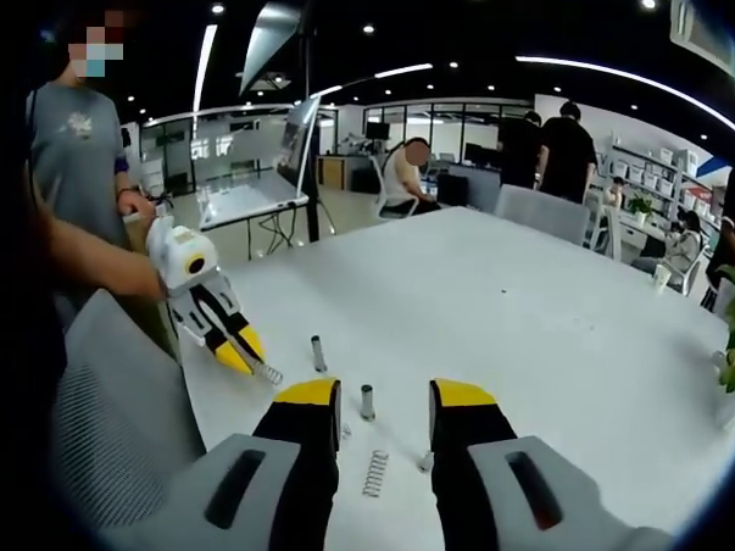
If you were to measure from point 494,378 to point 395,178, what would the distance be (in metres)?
2.361

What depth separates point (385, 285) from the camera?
53.1 cm

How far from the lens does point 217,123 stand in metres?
3.858

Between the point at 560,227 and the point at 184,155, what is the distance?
5778 mm

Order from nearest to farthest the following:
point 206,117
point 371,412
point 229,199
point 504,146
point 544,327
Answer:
1. point 371,412
2. point 544,327
3. point 229,199
4. point 504,146
5. point 206,117

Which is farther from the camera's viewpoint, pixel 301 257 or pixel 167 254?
pixel 301 257

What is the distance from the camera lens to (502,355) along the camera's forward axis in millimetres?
346

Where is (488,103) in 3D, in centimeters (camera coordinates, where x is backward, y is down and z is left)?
(-444.1, -393.5, -271.9)

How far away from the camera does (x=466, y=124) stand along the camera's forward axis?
4.958 meters

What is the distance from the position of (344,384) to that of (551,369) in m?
0.311

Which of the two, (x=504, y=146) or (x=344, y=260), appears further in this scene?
(x=504, y=146)

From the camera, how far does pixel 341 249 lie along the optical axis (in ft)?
2.281

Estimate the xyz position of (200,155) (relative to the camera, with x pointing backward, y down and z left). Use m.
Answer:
(-3.919, -2.341, 3.338)

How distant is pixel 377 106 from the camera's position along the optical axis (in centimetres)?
551.5

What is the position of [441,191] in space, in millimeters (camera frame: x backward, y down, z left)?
(-4376, -1516, -1343)

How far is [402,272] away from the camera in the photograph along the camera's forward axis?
58.2cm

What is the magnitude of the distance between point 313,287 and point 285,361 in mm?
205

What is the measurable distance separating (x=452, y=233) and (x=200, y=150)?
527.2 centimetres

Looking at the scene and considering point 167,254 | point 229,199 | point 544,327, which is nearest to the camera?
point 167,254

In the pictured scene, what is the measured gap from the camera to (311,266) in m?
0.607

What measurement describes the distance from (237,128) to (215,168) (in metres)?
0.916

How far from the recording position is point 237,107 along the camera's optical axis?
3922mm

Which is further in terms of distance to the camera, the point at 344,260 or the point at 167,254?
the point at 344,260
